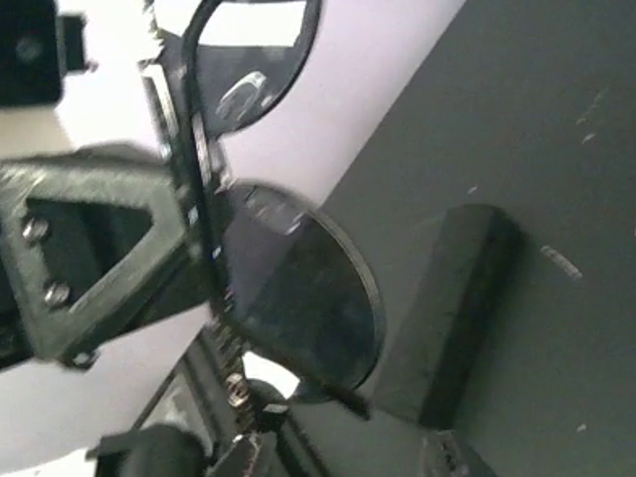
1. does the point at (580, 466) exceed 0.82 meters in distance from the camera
No.
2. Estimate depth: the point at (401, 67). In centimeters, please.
76.0 centimeters.
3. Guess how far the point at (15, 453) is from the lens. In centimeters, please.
72.8 centimeters.
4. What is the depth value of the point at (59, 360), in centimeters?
20.4 centimeters.
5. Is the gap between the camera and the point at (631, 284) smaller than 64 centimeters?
Yes.
